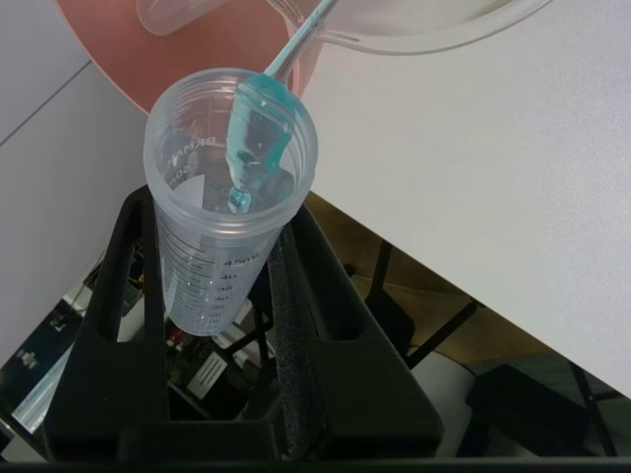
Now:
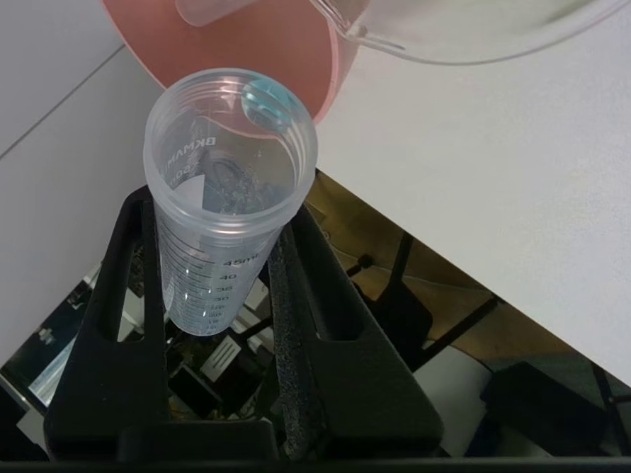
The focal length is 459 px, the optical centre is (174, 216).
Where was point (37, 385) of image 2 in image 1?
[21, 411]
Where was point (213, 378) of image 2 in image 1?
[200, 395]
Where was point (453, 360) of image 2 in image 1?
[437, 365]
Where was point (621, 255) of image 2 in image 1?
[591, 254]
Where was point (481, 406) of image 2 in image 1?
[467, 409]
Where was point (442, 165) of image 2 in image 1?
[412, 169]
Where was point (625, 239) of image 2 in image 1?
[594, 237]
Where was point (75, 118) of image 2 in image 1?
[44, 135]
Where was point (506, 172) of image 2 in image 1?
[475, 174]
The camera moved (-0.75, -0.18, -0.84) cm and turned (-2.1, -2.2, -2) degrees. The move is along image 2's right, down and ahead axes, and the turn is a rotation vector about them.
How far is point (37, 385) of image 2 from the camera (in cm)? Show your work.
Same point in image 1: (21, 411)
Lens distortion: small
Corrected for the turn = (21, 411) rotated by (2.1, 2.2, 2) degrees = (36, 384)
Disparity in x = 36 - 37 = -1 px, too small to triangulate
Depth by eye: about 343.4 cm
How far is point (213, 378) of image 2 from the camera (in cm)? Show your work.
Same point in image 1: (200, 395)
Lens distortion: small
Corrected for the turn = (200, 395) rotated by (2.1, 2.2, 2) degrees = (211, 377)
Disparity in x = 211 - 213 = -2 px, too small to triangulate
Depth by eye: about 234.2 cm
